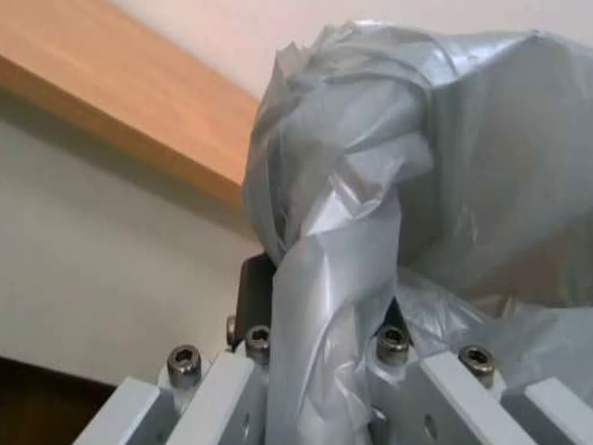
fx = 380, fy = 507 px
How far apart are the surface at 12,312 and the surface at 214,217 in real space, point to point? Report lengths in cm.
Approximately 12.8 centimetres
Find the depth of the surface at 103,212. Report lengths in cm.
Approximately 21.3 centimetres
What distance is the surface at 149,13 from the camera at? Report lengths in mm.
Approximately 473 millimetres
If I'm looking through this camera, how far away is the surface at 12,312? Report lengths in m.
Approximately 0.215 metres
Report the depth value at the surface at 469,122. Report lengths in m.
Approximately 0.130 metres
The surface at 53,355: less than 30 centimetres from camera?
Yes
